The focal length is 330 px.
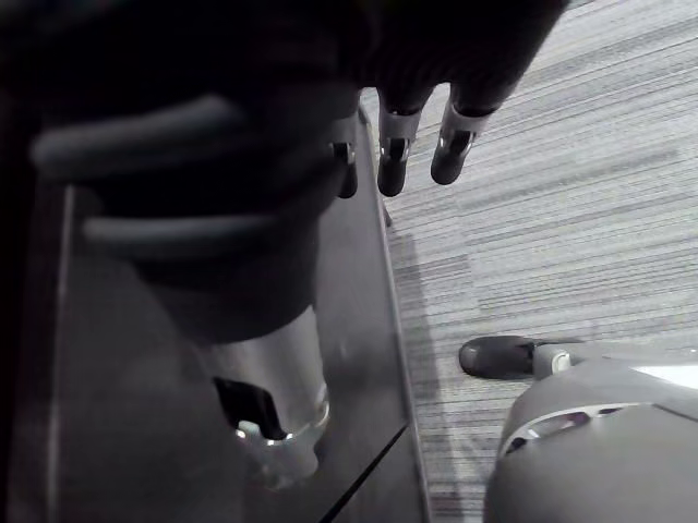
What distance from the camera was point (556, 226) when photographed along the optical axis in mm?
585

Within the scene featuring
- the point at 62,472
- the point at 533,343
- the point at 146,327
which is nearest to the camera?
the point at 62,472

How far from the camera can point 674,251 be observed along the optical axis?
1.684 feet

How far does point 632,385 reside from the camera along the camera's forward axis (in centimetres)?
17.6

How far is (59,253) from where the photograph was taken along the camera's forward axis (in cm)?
6.9

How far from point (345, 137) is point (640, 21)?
2.944 ft

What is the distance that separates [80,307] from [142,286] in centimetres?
1.5

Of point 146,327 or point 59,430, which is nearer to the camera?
point 59,430

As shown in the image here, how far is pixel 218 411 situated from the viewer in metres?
0.096

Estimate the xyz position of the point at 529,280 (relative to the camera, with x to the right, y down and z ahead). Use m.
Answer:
(0.331, 0.012, 0.577)

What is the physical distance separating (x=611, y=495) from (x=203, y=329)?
0.152 metres

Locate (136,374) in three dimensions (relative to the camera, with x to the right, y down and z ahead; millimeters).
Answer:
(-49, 24, 80)

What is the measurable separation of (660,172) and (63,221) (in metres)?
0.781

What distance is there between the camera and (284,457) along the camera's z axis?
0.313 feet

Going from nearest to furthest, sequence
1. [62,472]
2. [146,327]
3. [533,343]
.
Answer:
[62,472]
[146,327]
[533,343]

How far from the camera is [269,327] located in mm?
70

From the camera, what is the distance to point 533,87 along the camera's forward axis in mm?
665

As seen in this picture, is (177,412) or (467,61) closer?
(467,61)

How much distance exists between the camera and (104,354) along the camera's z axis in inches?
2.88

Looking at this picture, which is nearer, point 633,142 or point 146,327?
point 146,327

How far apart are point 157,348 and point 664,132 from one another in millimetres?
816

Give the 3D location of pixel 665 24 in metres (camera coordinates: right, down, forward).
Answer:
(0.623, -0.477, 0.601)

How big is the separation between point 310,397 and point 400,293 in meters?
0.578
